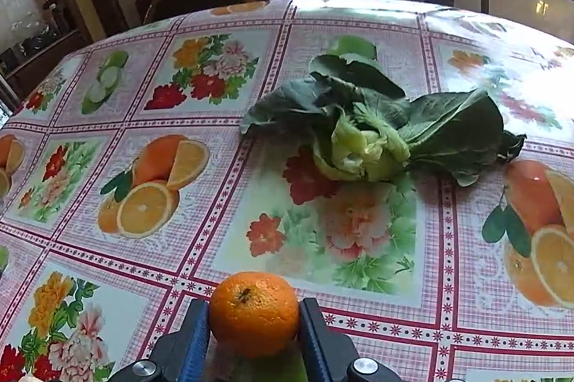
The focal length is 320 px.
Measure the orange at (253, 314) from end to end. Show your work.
Physical size ≈ 3.3 cm
Edge pixels: (209, 314), (299, 314)
Apparent size = 299 − 209 = 90 px
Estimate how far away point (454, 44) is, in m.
0.193
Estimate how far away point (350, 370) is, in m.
0.078
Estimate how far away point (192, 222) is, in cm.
17.6
